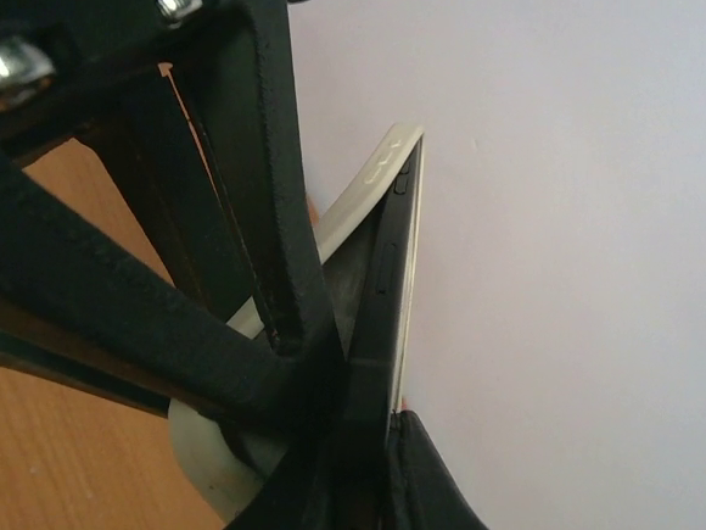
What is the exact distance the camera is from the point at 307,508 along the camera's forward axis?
2.28 inches

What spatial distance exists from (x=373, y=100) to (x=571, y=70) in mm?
190

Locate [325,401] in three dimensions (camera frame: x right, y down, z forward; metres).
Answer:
(-0.005, 0.026, 0.091)

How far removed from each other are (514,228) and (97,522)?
0.380 m

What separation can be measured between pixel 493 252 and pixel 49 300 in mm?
431

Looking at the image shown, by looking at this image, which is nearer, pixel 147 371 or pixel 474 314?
pixel 147 371

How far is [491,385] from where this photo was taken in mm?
472

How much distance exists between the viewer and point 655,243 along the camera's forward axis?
1.223ft

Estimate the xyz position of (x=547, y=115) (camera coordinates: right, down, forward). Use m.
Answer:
(0.165, -0.127, 0.401)

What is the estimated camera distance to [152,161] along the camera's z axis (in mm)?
93

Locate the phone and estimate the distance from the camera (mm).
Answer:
(382, 296), 96 mm

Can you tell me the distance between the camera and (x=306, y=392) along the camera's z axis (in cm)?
8.6

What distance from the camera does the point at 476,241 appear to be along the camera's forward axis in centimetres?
45.5

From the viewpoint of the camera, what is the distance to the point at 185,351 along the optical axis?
0.208 ft

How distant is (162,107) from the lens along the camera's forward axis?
0.304 feet

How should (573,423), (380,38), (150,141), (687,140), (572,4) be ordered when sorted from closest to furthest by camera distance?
1. (150,141)
2. (687,140)
3. (572,4)
4. (573,423)
5. (380,38)

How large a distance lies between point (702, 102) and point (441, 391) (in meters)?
0.341
